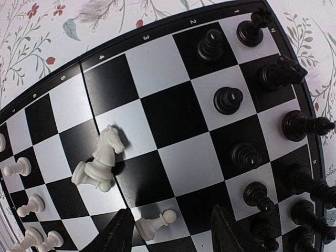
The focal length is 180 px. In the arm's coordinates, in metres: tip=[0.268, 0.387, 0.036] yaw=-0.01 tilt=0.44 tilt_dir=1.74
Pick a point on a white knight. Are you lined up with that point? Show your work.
White knight: at (107, 147)
Going straight down, the gripper lands at: (171, 211)
Offset right in the picture ≈ -0.035 m
Offset up in the picture ≈ 0.041 m
Picture right, in the arm's axes = (cos(yaw), sin(yaw)) = (cos(-0.01), sin(-0.01)) = (1.000, -0.010)
Picture up, in the arm's axes = (-sin(yaw), cos(yaw)) = (0.010, 1.000)
Move = offset right · picture right + offset up · picture up = -0.035 · (1.000, -0.010) + 0.041 · (0.010, 1.000) = (-0.035, 0.041) m
Target = tip + move = (0.268, 0.387) + (-0.035, 0.041) = (0.233, 0.428) m
Distance to move = √((-0.035)² + 0.041²) = 0.054 m
Lined up (within 0.02 m)? 0.054 ≥ 0.02, so no
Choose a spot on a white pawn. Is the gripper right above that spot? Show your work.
White pawn: at (155, 223)
Going straight down, the gripper lands at: (171, 211)
Offset right in the picture ≈ -0.010 m
Offset up in the picture ≈ -0.008 m
Picture right, in the arm's axes = (cos(yaw), sin(yaw)) = (cos(-0.01), sin(-0.01)) = (1.000, -0.010)
Picture up, in the arm's axes = (-sin(yaw), cos(yaw)) = (0.010, 1.000)
Move = offset right · picture right + offset up · picture up = -0.010 · (1.000, -0.010) + (-0.008) · (0.010, 1.000) = (-0.010, -0.008) m
Target = tip + move = (0.268, 0.387) + (-0.010, -0.008) = (0.258, 0.379) m
Distance to move = √((-0.010)² + (-0.008)²) = 0.013 m
Lined up (within 0.02 m)? 0.013 < 0.02, so yes
